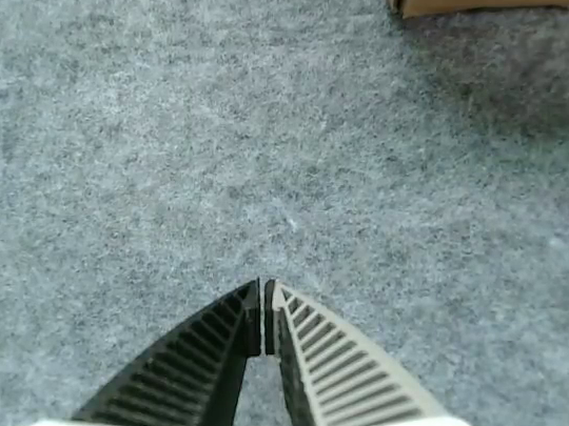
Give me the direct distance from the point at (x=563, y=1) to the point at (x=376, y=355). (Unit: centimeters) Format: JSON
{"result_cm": 11.8}
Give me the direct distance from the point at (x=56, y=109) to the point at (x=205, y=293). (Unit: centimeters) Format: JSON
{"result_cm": 7.8}
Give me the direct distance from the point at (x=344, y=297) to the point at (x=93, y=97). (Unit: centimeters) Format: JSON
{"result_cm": 10.2}
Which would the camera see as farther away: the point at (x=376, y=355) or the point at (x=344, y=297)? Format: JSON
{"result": "point at (x=344, y=297)"}
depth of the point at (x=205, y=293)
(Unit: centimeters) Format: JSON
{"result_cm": 14.2}
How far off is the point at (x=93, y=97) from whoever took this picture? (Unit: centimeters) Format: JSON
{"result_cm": 15.5}
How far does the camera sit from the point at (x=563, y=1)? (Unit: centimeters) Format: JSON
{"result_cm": 13.8}
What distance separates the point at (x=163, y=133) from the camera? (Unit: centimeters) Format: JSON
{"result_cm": 15.0}
